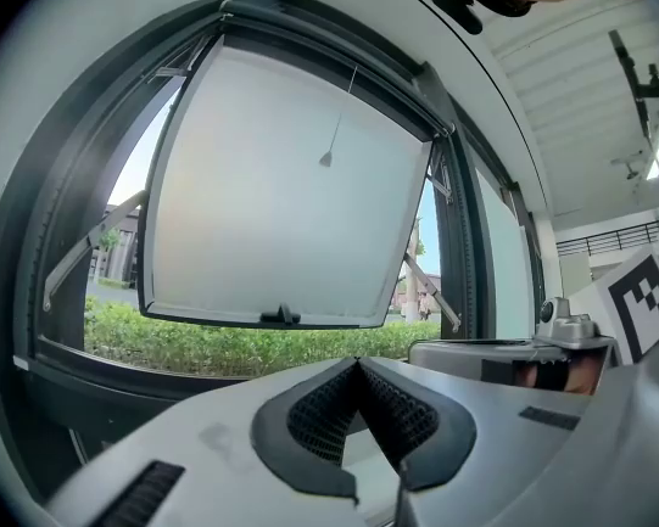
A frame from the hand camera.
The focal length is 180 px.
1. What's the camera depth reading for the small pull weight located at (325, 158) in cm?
49.7
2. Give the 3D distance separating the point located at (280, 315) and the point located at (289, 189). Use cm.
36.3
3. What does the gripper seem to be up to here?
It may be about to open or close the tilted window, though it isn't holding anything clearly.
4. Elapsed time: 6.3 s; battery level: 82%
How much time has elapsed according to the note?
The elapsed time is 6.3 s.
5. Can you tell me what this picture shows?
A gripper with dark, textured fingers is in front of a dark-framed window whose pale panel is tilted open, with greenery outside.
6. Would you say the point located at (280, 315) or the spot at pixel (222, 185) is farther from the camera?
point located at (280, 315)
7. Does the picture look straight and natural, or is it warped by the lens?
It is strongly warped by a wide-angle lens, with straight edges bending into curves.
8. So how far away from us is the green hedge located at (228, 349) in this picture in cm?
97.8
